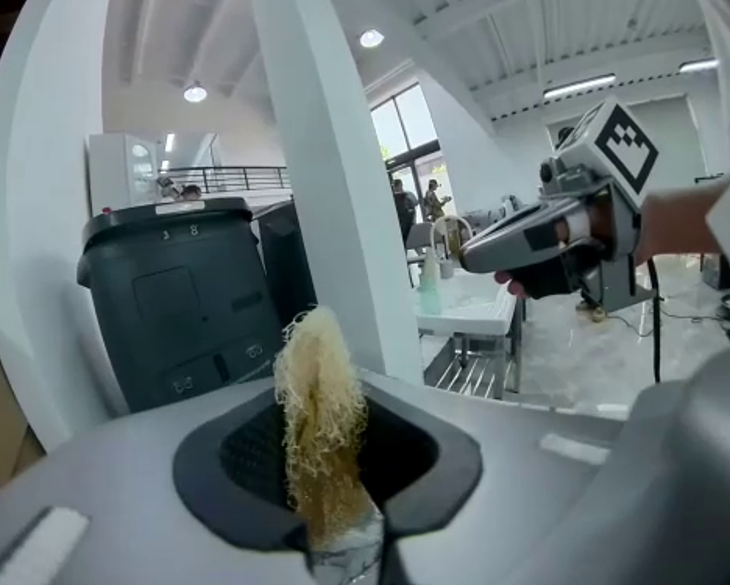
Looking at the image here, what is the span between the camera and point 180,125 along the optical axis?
296.9 centimetres

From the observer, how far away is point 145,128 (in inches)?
98.82

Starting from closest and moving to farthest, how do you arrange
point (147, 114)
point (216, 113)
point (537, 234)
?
point (537, 234) → point (147, 114) → point (216, 113)

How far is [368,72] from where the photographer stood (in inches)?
150.12

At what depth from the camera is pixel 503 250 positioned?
0.574ft

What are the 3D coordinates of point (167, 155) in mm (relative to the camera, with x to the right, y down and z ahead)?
(-4016, -2779, 3296)

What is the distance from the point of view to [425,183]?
212.66 inches

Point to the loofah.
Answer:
(318, 417)

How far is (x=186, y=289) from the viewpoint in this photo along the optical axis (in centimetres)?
50.7

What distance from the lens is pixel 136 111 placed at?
2065 mm

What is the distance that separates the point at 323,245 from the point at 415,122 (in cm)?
585.5

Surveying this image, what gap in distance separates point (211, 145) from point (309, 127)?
17.458 ft

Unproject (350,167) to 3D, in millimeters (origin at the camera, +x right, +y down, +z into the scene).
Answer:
(-31, -316, 545)

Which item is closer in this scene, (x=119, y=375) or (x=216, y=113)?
(x=119, y=375)

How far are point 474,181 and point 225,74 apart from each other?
549.7 centimetres

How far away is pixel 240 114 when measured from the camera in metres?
3.758

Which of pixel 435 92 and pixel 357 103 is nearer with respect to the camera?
pixel 357 103

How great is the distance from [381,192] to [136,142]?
173.1 centimetres
